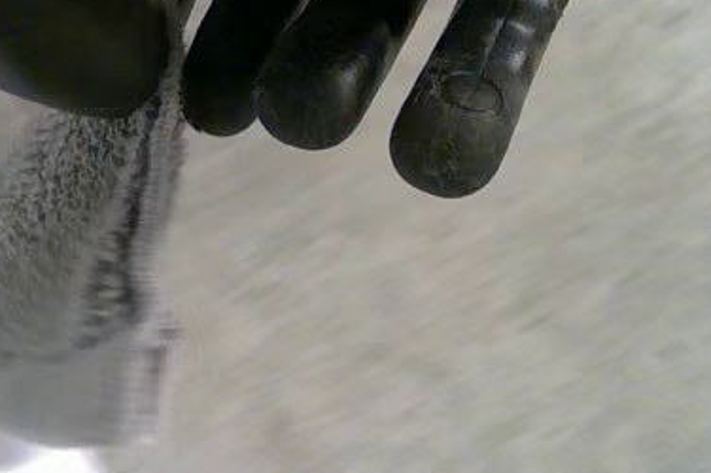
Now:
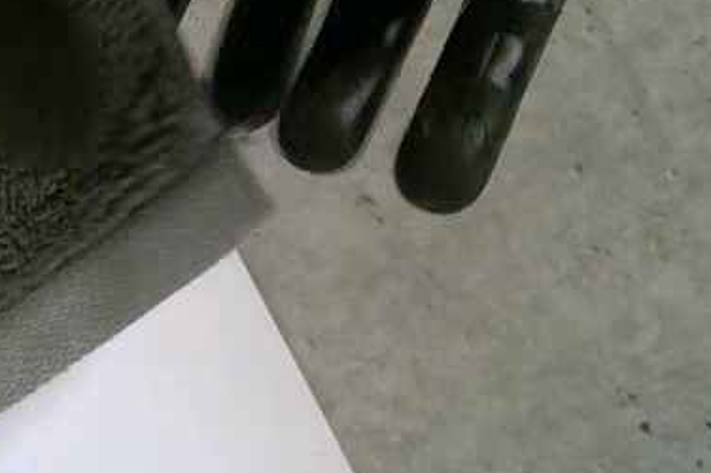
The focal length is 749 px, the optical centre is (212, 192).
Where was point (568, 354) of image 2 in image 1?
out of view
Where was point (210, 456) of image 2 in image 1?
out of view
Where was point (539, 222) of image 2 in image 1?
out of view
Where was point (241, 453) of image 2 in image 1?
out of view
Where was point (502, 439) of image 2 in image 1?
out of view
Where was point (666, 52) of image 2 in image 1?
[528, 437]
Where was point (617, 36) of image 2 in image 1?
[486, 421]
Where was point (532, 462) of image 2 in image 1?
out of view
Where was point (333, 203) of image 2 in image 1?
out of view
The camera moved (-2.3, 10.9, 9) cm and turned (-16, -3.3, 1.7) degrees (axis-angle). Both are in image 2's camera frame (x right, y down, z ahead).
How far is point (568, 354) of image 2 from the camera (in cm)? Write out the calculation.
Same point in image 1: out of view, so can't triangulate
Depth by eye ≈ 52.9 cm
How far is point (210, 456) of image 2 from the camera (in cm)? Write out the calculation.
Same point in image 1: out of view, so can't triangulate
Depth by eye ≈ 40.1 cm
